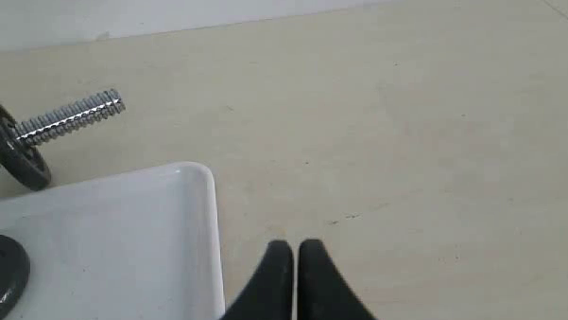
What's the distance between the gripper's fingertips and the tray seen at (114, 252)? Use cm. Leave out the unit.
26.7
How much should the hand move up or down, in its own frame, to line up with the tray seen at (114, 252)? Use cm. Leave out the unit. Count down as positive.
12.1
